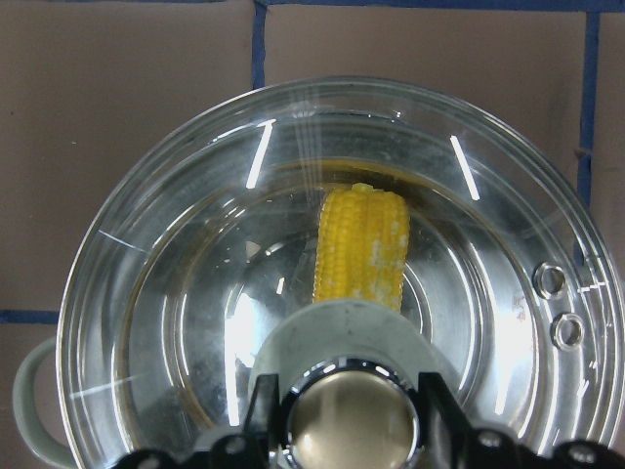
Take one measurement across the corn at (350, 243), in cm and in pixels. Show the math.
True size ~ 5.0 cm
Edge pixels: (317, 239), (407, 250)
Size in pixels = sqrt((407 - 317)**2 + (250 - 239)**2) = 91 px
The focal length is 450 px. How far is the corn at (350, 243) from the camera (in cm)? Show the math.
Depth = focal length * true size / size in pixels = 450 * 5.0 / 91 = 24.7 cm
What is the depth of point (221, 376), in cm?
27.5
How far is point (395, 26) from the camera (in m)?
0.326
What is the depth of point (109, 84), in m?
0.330
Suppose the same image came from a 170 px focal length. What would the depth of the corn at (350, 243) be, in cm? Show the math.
Depth = focal length * true size / size in pixels = 170 * 5.0 / 91 = 9.3 cm
